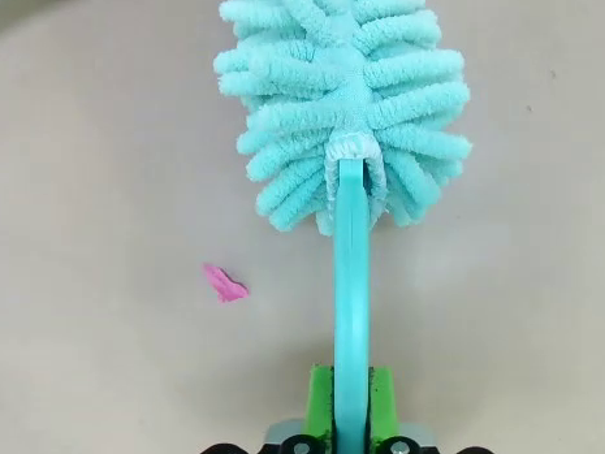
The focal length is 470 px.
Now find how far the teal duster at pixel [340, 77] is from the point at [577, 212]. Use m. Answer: 0.166 m
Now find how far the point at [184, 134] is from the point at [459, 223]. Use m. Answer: 0.147 m
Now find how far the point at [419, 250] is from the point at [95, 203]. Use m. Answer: 0.173 m
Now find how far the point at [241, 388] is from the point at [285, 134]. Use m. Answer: 0.151 m
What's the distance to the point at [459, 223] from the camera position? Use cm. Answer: 22.5 cm
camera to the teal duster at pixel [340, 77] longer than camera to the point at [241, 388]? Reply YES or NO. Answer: NO
